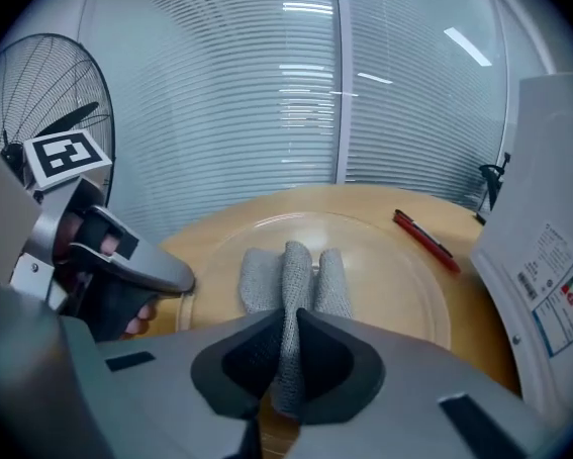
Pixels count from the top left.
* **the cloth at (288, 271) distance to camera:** 109 millimeters
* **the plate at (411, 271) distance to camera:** 140 millimeters
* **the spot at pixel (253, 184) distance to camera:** 520 millimeters
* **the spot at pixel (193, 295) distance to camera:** 130 millimeters
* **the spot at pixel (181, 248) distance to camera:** 198 millimeters
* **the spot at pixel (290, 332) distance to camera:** 91 millimeters
